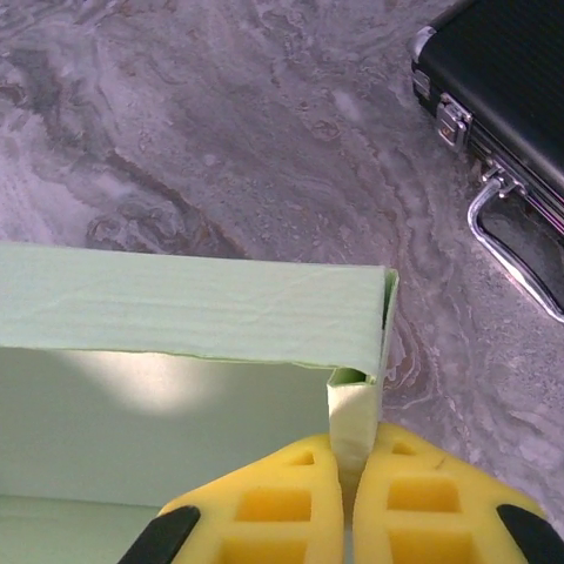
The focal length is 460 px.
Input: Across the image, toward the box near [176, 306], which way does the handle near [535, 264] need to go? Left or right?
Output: left
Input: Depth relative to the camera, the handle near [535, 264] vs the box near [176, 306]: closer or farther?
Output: farther
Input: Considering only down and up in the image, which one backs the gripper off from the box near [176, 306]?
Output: down
